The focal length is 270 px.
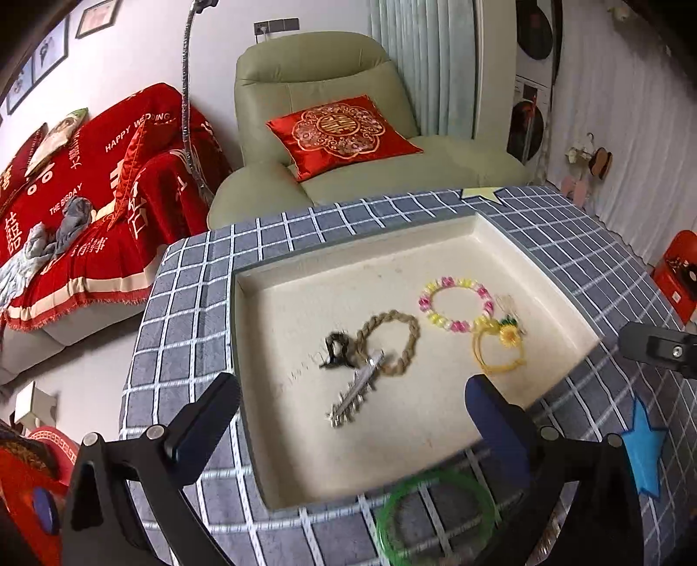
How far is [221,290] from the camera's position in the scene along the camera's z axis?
0.893 ft

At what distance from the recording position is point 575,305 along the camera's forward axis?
0.618 feet

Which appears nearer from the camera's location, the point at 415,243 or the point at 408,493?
the point at 408,493

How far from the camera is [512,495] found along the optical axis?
0.121 metres

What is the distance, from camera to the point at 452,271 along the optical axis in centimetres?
26.6

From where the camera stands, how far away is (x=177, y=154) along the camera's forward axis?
604 mm

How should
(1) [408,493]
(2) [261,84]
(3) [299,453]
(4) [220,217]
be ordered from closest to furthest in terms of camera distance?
(1) [408,493] < (3) [299,453] < (4) [220,217] < (2) [261,84]

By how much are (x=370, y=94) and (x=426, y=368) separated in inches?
45.87

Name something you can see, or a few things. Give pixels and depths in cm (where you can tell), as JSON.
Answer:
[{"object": "pale yellow star", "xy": [484, 194], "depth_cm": 39.9}, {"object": "silver hair clip", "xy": [357, 392], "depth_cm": 18.0}, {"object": "red-covered sofa", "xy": [89, 193]}, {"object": "yellow sunflower hair tie", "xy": [501, 348]}, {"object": "green armchair", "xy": [314, 87], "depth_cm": 85.0}, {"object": "green bangle", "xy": [436, 514]}]

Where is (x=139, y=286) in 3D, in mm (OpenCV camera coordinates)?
(-692, -36, 675)

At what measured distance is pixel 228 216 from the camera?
522 millimetres

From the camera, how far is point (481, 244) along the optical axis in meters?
0.298

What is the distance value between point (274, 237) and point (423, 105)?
1144 millimetres

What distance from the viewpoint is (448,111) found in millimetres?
907

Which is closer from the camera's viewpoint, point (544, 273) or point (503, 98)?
point (544, 273)

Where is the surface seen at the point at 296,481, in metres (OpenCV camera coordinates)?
(-0.036, 0.120, 0.143)

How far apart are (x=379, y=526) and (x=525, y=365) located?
16.7 centimetres

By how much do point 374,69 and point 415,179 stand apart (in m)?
0.766
